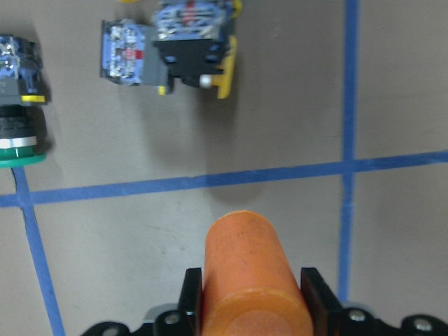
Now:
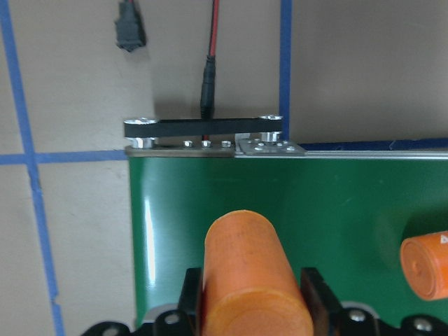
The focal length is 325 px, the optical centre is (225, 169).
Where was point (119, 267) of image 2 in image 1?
[420, 289]
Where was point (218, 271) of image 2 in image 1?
moved
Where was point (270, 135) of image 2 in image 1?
out of view
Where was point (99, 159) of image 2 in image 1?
[424, 164]
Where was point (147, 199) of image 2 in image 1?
out of view
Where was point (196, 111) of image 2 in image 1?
out of view
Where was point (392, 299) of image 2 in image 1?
out of view
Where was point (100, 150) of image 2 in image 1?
[428, 152]
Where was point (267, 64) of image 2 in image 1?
out of view
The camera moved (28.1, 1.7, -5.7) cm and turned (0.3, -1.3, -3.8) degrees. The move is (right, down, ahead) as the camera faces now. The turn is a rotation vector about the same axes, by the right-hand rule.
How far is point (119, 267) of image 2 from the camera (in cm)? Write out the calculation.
In image 1: (420, 289)
Lens distortion: small
With the camera's turn undone = (420, 289) rotated by (-0.3, 1.3, 3.8) degrees = (422, 306)
Shift in x = 422 − 119 = 303 px
Pixels from centre = 422 − 225 = 197 px
Depth = (focal length × move right − pixels from centre × move ahead) ÷ shift = (325 × 28.1 − 197 × (-5.7)) ÷ 303 = (9132.5 − (-1122.9)) ÷ 303 = 10255.4 ÷ 303 = 33.8 cm
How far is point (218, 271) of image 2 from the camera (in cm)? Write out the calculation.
In image 1: it moved, so can't triangulate
Estimated depth ≈ 13.9 cm
